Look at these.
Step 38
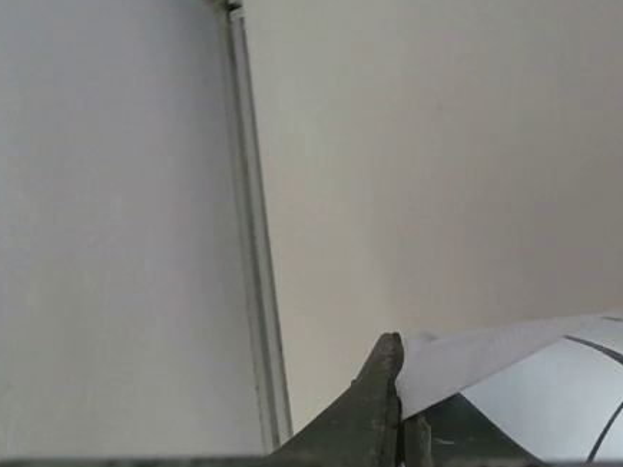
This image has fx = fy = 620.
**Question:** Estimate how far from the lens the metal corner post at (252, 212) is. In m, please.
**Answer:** 0.605

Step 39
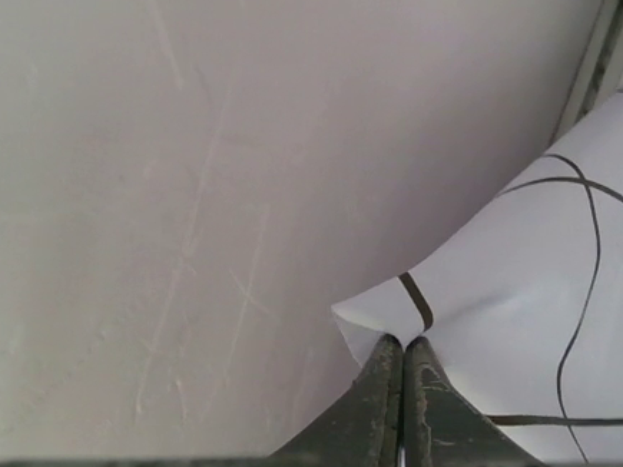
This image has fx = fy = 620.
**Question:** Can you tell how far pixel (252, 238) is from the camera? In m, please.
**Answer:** 0.245

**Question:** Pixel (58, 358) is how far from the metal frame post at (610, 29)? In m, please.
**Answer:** 0.370

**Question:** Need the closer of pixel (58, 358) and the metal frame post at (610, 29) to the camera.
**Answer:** pixel (58, 358)

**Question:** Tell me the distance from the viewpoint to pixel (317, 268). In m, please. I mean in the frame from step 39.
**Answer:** 0.280

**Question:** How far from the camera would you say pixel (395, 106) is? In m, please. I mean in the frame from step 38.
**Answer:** 0.514

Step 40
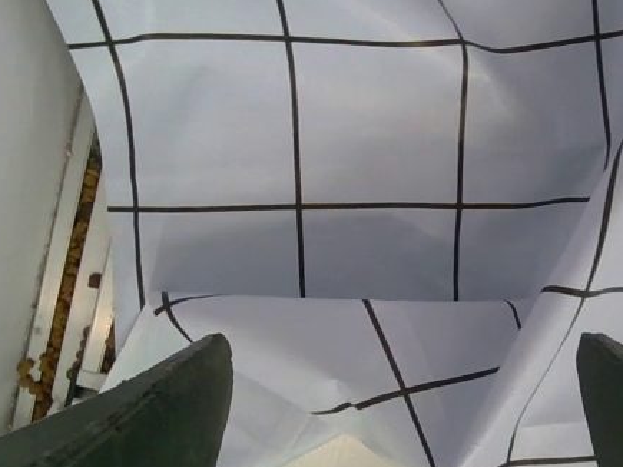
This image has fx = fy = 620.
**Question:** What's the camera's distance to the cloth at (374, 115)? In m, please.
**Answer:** 0.307

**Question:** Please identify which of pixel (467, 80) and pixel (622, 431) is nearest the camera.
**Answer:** pixel (622, 431)

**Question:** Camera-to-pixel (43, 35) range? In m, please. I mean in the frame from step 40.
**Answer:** 0.310

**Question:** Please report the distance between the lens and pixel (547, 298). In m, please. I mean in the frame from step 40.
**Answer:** 0.238

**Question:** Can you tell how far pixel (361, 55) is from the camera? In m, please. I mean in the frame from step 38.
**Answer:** 0.537

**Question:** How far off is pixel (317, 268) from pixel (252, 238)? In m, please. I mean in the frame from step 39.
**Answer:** 0.045

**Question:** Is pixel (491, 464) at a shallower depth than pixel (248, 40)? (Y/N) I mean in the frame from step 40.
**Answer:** Y

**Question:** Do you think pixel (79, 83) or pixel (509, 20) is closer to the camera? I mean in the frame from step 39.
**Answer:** pixel (79, 83)

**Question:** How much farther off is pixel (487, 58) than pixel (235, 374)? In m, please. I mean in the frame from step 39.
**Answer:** 0.050

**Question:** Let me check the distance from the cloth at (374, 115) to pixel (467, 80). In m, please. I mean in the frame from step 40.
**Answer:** 0.050

